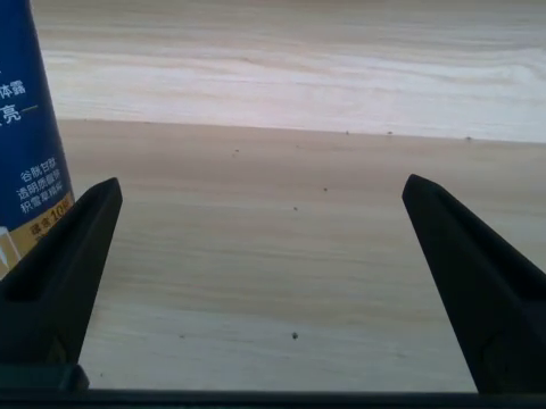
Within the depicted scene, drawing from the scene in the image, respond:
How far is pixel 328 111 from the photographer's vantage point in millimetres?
472

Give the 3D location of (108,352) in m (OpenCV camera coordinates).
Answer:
(-0.096, 0.087, 0.208)

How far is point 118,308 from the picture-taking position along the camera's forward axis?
23.5cm

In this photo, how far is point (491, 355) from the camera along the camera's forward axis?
84mm

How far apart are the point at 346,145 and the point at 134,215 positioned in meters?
0.256

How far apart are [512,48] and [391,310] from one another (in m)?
0.340

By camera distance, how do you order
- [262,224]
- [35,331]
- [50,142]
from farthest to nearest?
1. [262,224]
2. [50,142]
3. [35,331]

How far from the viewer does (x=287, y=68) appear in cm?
44.7

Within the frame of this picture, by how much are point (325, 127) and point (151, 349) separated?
13.98 inches

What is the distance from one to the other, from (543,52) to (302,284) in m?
0.376

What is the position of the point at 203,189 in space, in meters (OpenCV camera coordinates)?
(-0.068, -0.015, 0.357)

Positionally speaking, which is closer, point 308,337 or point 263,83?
point 308,337

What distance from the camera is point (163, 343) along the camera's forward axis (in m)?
0.215

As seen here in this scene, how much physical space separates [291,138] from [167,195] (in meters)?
0.184

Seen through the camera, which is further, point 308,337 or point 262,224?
point 262,224

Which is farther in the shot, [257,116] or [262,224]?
[257,116]

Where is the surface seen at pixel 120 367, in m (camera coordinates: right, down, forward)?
(-0.086, 0.091, 0.200)

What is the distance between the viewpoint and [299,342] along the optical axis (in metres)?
0.221

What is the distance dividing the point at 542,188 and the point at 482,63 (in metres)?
0.150

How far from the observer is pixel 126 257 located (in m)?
0.276

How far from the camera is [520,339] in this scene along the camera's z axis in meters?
0.076

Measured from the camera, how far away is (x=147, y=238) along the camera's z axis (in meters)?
0.295

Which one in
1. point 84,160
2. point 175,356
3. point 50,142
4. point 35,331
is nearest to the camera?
point 35,331
